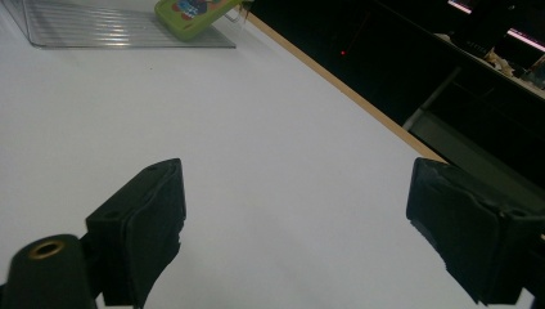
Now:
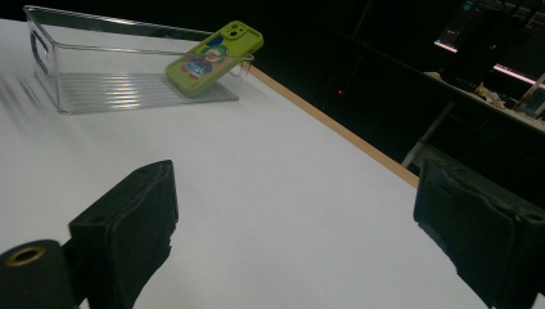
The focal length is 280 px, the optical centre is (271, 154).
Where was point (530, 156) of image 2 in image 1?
[528, 128]
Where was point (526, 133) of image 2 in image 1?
[531, 103]
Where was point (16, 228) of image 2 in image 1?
out of view
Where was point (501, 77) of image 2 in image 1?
[514, 43]
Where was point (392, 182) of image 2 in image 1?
[393, 144]
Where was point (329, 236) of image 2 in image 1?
[326, 194]
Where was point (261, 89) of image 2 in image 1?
[261, 39]
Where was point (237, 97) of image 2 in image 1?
[234, 44]
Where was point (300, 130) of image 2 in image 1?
[300, 85]
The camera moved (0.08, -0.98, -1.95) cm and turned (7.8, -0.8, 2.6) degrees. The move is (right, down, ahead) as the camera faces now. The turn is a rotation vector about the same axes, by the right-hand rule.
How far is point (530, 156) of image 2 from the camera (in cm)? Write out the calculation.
Match in image 1: (528, 128)
Lens distortion: small
Corrected for the turn = (528, 128) rotated by (-7.8, 0.8, -2.6) degrees = (533, 154)
Shift in x = 533 - 530 = 3 px, too small to triangulate
Depth by eye ~ 140.0 cm
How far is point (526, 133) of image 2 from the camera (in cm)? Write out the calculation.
Match in image 1: (531, 103)
Lens distortion: small
Corrected for the turn = (531, 103) rotated by (-7.8, 0.8, -2.6) degrees = (532, 130)
Shift in x = 532 - 526 = 6 px, too small to triangulate
Depth by eye ~ 89.9 cm
